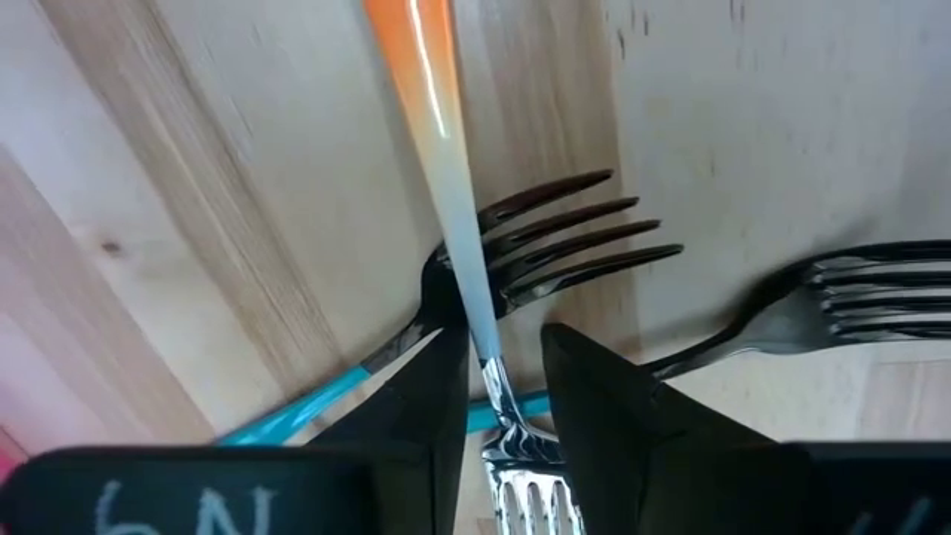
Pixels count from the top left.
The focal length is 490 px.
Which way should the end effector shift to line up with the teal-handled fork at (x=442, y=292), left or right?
left
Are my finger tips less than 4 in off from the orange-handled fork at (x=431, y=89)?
yes
